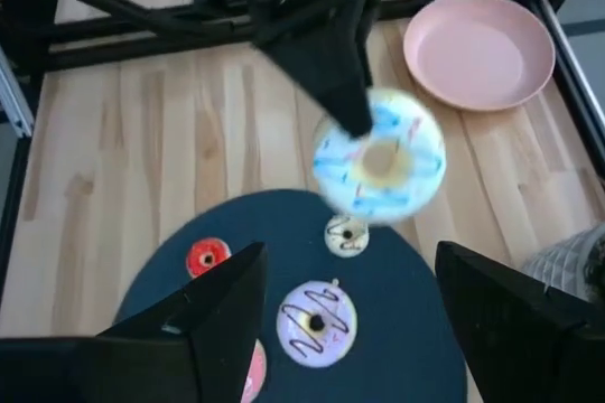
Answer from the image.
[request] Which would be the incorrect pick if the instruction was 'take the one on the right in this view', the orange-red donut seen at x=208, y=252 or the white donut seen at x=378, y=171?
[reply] the orange-red donut
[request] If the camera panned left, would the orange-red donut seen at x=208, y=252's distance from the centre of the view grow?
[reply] no
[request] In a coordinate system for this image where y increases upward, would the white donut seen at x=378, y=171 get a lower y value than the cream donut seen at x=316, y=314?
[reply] no
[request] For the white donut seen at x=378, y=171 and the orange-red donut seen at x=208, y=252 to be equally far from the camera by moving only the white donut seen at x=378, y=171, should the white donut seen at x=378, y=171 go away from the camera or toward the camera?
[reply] away from the camera
